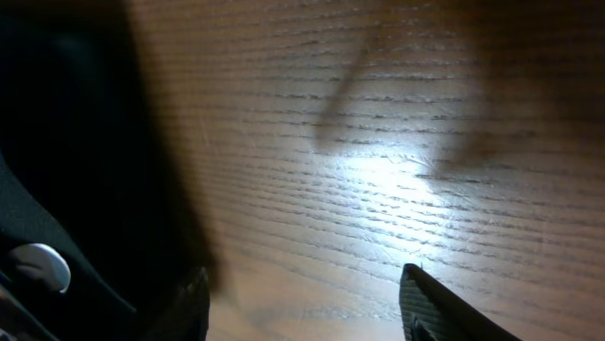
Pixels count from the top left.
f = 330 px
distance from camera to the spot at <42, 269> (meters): 0.152
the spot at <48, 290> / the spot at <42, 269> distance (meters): 0.014
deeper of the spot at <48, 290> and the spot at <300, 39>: spot at <48, 290>
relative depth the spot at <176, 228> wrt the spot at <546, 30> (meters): 0.107
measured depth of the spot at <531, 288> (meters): 0.112
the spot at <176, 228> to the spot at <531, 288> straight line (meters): 0.169
